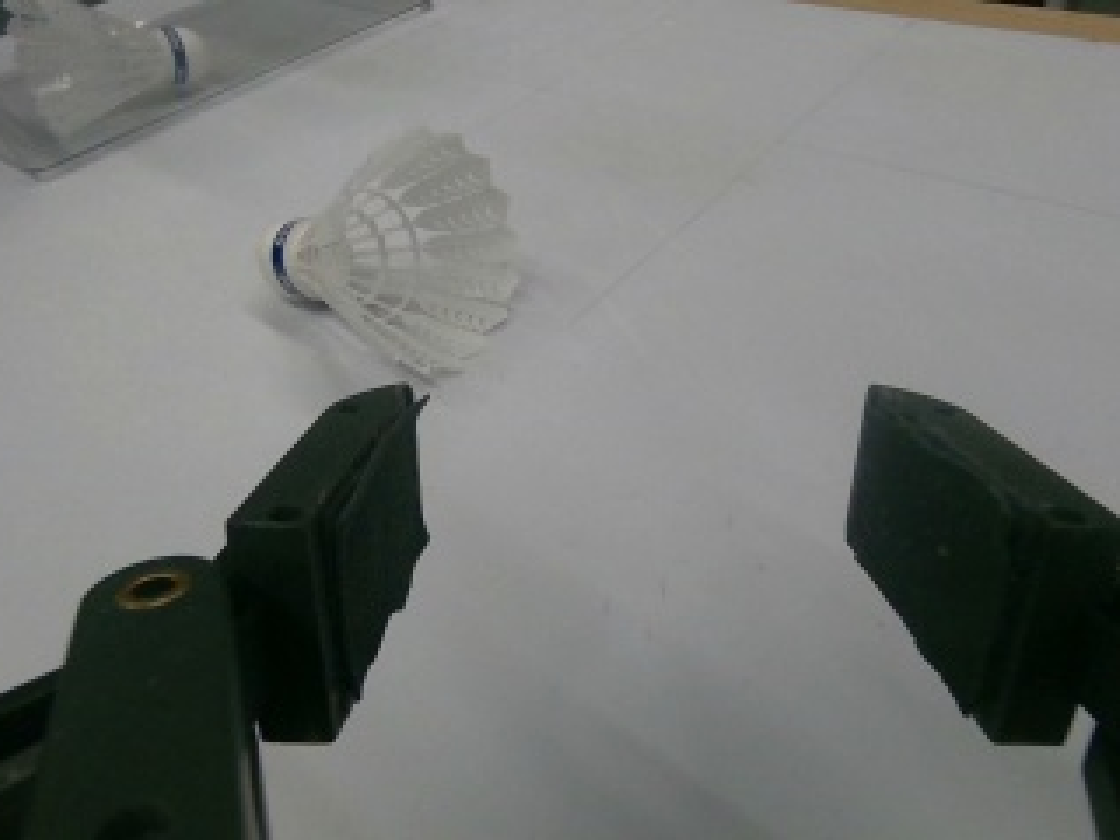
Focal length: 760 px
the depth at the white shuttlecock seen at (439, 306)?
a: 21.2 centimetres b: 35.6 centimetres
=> a
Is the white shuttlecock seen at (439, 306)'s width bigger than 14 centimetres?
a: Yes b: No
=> b
